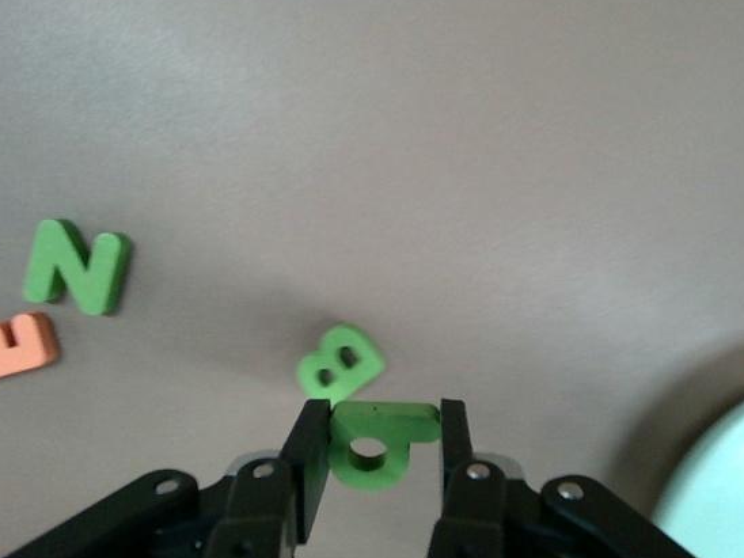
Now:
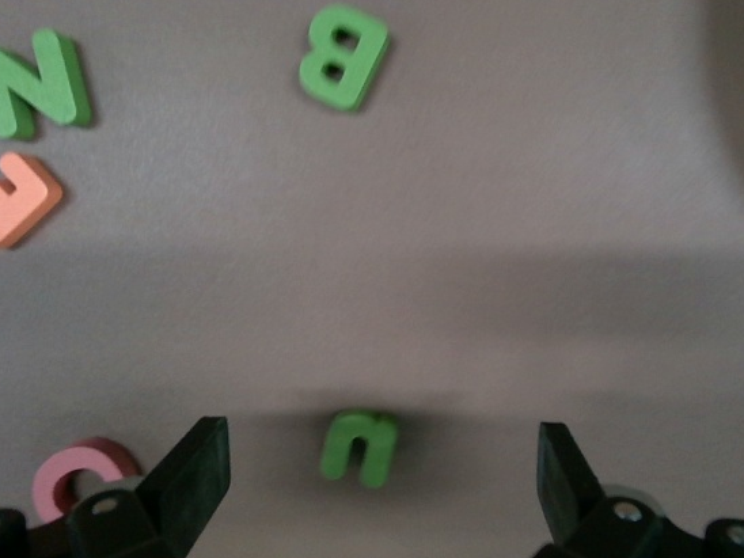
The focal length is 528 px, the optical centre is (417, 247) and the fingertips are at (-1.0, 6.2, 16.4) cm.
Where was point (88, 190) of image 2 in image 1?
[79, 359]
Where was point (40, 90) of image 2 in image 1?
[81, 279]
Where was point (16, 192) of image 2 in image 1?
[15, 348]
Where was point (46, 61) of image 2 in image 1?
[99, 260]
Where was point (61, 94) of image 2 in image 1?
[98, 289]
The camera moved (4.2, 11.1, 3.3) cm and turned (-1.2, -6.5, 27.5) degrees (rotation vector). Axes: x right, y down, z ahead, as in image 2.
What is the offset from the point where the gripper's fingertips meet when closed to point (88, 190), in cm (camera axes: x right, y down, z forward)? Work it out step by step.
Match in image 1: (79, 359)
Lens distortion: small
With the camera's turn undone = (79, 359) rotated by (1.2, 6.5, -27.5) degrees = (238, 463)
Disparity in y = 463 - 190 = 273 px
Pixels from centre = 463 - 247 = 216 px
Depth = (focal length · move down - pixels from centre · move ahead) / disparity = (528 · 11.1 - 216 · 3.3) / 273 = (5860.8 - 712.8) / 273 = 5148 / 273 = 18.9 cm
Right of the camera = (x - centre x) · depth / focal length = (88 - 417) · 18.9 / 528 = -11.8 cm
Down from the camera = (y - centre y) · depth / focal length = (190 - 247) · 18.9 / 528 = -2.0 cm
From the fingertips = (right, down, depth) - fingertips = (-11.8, -2.0, 18.9) - (-1.0, 6.2, 16.4) = (-10.8, -8.2, 2.5) cm
Between the fingers? no
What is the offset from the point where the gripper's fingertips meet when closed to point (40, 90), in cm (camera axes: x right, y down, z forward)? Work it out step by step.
Match in image 1: (81, 279)
Lens distortion: small
With the camera's turn undone = (81, 279) rotated by (1.2, 6.5, -27.5) degrees = (205, 395)
Disparity in y = 395 - 90 = 305 px
Pixels from centre = 395 - 247 = 148 px
Depth = (focal length · move down - pixels from centre · move ahead) / disparity = (528 · 11.1 - 148 · 3.3) / 305 = (5860.8 - 488.4) / 305 = 5372.4 / 305 = 17.6 cm
Right of the camera = (x - centre x) · depth / focal length = (40 - 417) · 17.6 / 528 = -12.6 cm
Down from the camera = (y - centre y) · depth / focal length = (90 - 247) · 17.6 / 528 = -5.2 cm
From the fingertips = (right, down, depth) - fingertips = (-12.6, -5.2, 17.6) - (-1.0, 6.2, 16.4) = (-11.6, -11.4, 1.2) cm
Between the fingers? no
